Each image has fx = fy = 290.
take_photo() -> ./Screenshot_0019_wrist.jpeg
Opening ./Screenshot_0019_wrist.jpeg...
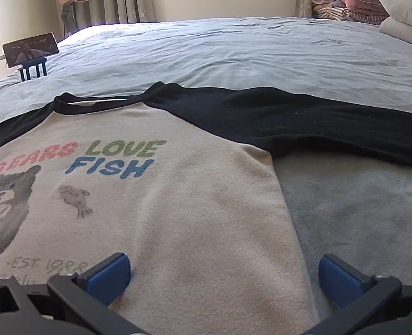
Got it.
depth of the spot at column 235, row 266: 14.3 cm
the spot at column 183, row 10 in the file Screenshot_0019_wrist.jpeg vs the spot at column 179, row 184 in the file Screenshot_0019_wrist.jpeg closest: the spot at column 179, row 184 in the file Screenshot_0019_wrist.jpeg
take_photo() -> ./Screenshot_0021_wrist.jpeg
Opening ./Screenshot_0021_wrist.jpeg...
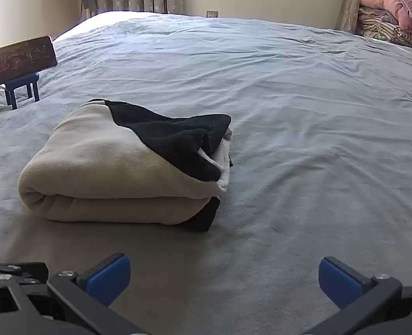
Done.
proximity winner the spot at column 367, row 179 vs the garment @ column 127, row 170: the garment @ column 127, row 170
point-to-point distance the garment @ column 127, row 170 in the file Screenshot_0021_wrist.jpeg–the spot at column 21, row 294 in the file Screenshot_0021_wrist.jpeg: 15.9 cm
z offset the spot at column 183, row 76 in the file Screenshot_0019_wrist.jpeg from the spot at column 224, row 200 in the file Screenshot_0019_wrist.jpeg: 25.7 cm
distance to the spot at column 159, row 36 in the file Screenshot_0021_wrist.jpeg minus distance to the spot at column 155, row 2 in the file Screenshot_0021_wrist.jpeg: -102.0 cm
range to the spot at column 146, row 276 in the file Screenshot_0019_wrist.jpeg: 14.4 cm
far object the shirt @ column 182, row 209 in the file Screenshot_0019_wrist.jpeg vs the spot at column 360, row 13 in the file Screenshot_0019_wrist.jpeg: the spot at column 360, row 13 in the file Screenshot_0019_wrist.jpeg
